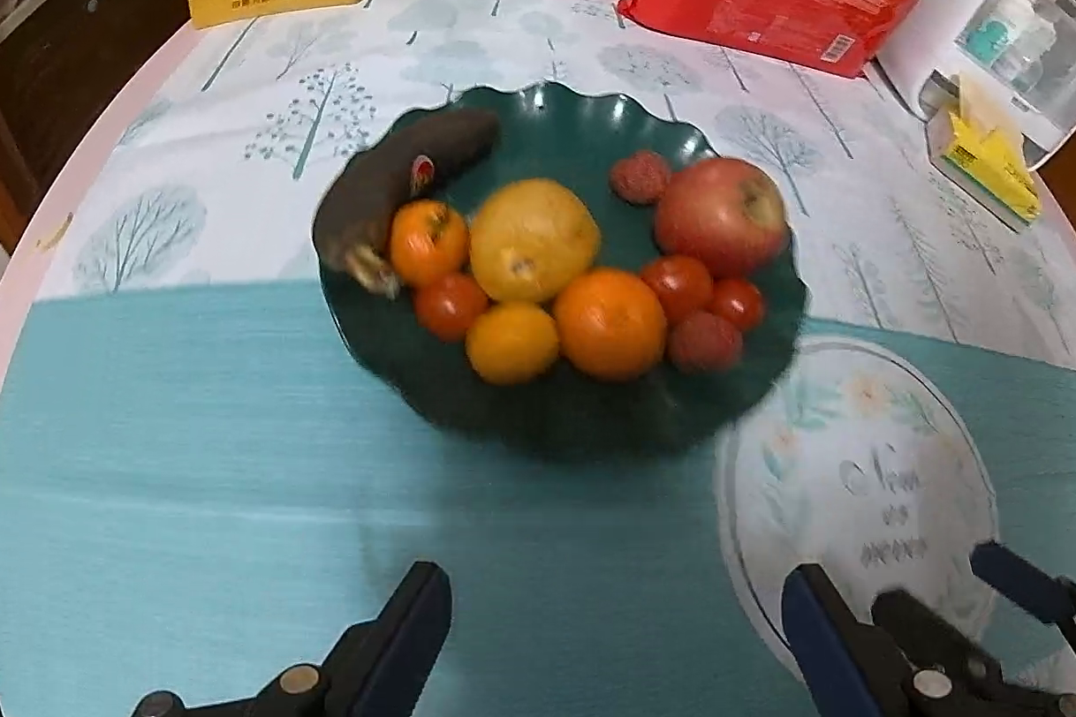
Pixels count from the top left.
A gripper closing on the yellow citrus seen at (534, 240) needs an opening of about 5.4 centimeters.
Looking at the yellow tissue pack seen at (988, 173) and the dark green wavy plate seen at (560, 408), the camera sits closer to the dark green wavy plate.
The estimated distance from the dark green wavy plate seen at (560, 408) to the dark banana seen at (402, 183) is 12.5 centimeters.
distance from the red apple seen at (720, 212) to the yellow citrus seen at (534, 240) is roughly 8.8 centimeters
